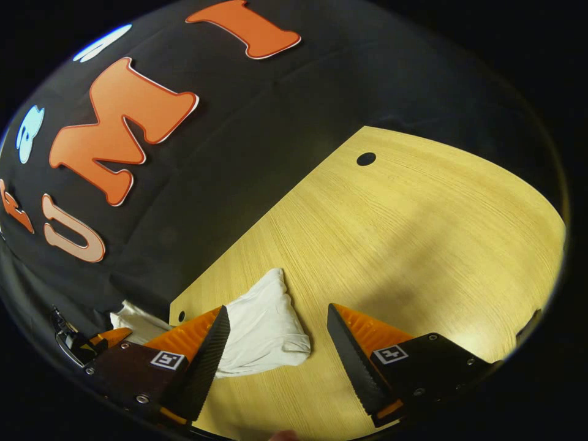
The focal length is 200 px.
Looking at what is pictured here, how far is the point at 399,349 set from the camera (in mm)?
66

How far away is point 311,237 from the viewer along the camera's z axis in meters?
0.429

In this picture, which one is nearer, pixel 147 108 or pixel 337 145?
pixel 147 108

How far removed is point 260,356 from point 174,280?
0.493 m

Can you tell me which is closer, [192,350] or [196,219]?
[192,350]

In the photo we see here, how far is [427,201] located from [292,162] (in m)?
0.369

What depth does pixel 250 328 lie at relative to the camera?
1.086 feet

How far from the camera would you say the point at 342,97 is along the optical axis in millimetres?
454

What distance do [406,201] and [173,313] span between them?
88.8 cm

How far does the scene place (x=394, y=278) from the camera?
26.1 centimetres

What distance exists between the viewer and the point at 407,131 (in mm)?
543

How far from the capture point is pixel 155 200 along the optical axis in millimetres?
406

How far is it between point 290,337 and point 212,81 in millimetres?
596

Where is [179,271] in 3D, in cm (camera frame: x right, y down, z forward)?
(-39.2, 20.1, 57.2)

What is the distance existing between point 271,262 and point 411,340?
1.343 feet

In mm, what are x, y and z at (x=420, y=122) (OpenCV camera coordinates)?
(459, -389, 499)

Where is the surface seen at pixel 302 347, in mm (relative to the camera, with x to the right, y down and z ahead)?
(20, 227, 250)

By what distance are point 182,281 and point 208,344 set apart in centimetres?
65.4

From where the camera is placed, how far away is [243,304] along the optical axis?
0.394 metres

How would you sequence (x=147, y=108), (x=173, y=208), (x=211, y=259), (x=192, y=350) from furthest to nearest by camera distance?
(x=211, y=259)
(x=173, y=208)
(x=147, y=108)
(x=192, y=350)

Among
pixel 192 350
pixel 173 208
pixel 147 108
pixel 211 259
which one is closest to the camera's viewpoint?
pixel 192 350

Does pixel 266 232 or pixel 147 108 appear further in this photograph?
pixel 266 232

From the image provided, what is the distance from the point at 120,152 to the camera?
11.21 inches
